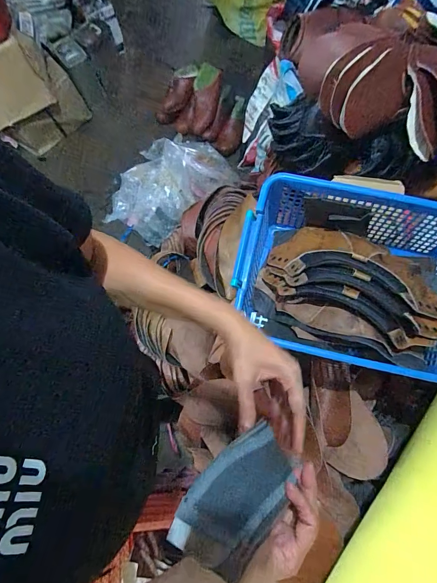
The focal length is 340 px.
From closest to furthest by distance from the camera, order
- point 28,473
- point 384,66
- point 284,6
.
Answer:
point 28,473 → point 384,66 → point 284,6

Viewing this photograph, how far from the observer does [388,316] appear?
583 mm

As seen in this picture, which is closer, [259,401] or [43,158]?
[259,401]

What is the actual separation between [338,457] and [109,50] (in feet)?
6.338

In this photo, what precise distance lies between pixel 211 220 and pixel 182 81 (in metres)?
0.902

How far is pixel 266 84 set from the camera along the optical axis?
138.6 cm

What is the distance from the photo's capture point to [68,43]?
1.608 metres

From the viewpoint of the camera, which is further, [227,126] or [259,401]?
[227,126]

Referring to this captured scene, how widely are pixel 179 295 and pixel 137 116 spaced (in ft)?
5.029

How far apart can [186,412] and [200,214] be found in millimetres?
606

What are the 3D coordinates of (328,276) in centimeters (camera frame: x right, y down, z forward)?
(20.6, -2.4, 61.8)

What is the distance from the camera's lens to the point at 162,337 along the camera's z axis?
1098 millimetres

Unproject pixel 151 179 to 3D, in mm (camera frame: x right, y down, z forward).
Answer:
(-253, -426, 1375)

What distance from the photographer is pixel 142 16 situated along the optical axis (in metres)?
1.964

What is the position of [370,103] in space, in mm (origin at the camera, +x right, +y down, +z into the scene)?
(336, -406, 759)

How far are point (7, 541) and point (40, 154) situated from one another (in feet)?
5.922

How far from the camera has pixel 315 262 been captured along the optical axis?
2.108 ft

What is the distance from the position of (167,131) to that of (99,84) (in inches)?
14.75

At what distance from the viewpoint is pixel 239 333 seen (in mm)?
376

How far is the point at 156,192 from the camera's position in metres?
1.319

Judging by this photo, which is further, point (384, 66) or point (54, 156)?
point (54, 156)

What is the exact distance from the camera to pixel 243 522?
0.292 meters

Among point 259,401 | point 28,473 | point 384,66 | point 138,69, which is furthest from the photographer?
point 138,69
